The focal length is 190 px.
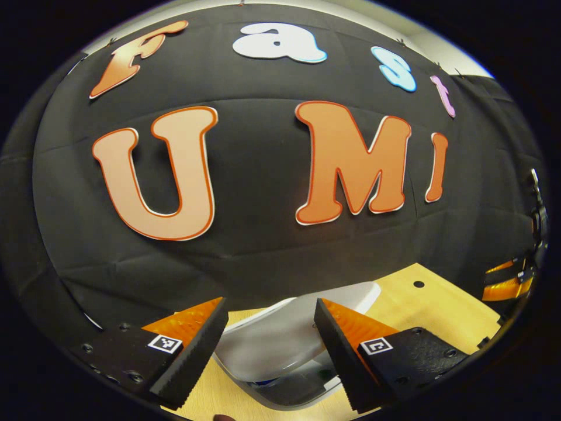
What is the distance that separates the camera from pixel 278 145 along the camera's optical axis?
36.5 centimetres

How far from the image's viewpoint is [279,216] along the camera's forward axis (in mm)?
424

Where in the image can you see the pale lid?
(276,342)

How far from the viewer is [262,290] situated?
51.0 centimetres

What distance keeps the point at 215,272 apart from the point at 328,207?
0.349m

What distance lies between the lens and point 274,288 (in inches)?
20.35

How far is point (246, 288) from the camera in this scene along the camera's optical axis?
49.3cm

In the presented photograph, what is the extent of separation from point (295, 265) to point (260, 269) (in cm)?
9.6

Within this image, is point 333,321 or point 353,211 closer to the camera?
point 333,321

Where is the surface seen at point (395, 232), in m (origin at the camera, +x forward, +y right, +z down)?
(0.569, 0.410, 0.084)

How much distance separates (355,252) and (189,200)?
1.619ft

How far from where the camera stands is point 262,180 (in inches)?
15.03

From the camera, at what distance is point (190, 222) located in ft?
1.206

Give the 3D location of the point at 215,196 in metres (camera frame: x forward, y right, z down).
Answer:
(0.367, -0.132, -0.034)

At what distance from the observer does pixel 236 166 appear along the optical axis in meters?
0.357

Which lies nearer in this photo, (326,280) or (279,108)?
(279,108)

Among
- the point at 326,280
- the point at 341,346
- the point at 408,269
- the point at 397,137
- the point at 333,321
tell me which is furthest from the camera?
the point at 408,269

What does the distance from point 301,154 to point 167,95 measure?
1.095ft
